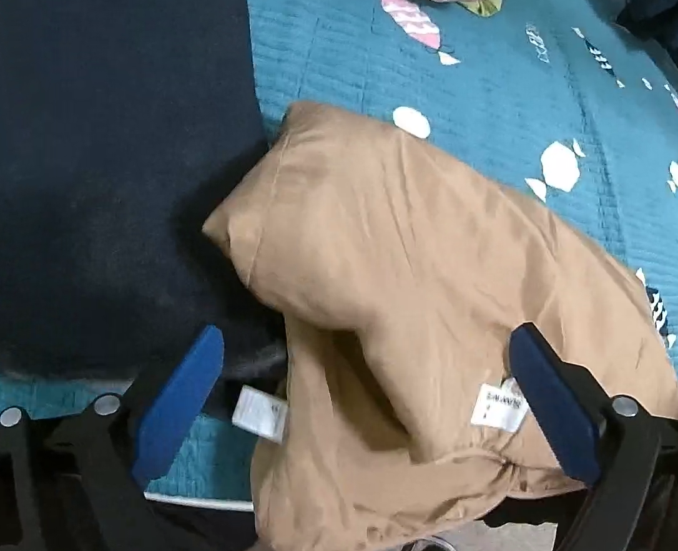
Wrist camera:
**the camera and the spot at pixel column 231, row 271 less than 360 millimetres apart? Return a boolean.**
True

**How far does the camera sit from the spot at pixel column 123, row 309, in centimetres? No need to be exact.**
18

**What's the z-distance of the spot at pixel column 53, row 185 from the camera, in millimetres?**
172

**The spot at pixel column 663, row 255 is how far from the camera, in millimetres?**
492

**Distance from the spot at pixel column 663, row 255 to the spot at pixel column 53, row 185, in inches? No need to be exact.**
31

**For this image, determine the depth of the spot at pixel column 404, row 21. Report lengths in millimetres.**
391

